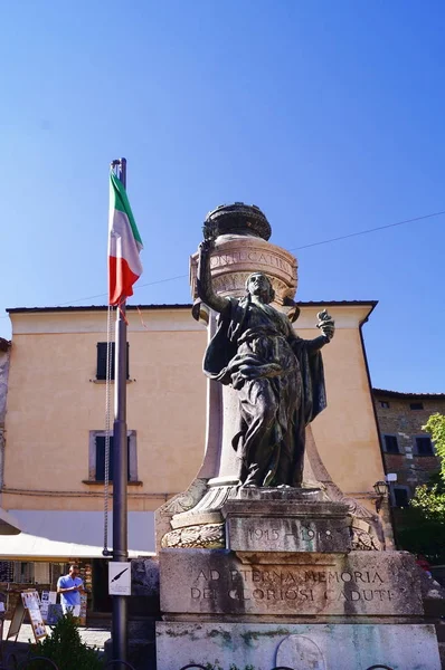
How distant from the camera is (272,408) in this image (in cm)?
591

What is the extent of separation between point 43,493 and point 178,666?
16.7 metres

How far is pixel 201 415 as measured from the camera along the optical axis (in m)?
22.3

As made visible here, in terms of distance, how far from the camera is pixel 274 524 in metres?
5.31

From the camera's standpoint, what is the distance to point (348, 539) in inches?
210

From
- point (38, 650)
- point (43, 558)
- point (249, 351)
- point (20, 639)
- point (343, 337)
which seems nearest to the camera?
point (38, 650)

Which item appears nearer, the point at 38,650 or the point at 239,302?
the point at 38,650

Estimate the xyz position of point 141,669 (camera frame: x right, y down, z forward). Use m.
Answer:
(-0.61, 2.50, 5.11)

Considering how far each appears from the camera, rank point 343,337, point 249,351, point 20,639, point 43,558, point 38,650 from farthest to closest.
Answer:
point 343,337 → point 43,558 → point 20,639 → point 249,351 → point 38,650

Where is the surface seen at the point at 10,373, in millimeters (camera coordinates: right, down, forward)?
(-7056, 1285, 22766)

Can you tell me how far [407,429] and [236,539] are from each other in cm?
2990

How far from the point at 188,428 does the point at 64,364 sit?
4.74 m

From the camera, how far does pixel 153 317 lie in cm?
2405

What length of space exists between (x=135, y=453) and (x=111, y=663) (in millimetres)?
17468

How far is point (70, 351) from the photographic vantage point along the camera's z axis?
23172 mm

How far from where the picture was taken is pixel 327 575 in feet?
17.4

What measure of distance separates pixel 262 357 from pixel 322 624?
230 centimetres

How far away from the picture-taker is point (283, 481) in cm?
602

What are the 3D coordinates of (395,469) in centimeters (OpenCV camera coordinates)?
(819, 639, 3241)

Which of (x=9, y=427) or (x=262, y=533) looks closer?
(x=262, y=533)

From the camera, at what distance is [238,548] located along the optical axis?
518cm

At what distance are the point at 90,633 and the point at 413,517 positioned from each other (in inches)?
791

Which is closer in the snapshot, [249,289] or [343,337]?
[249,289]
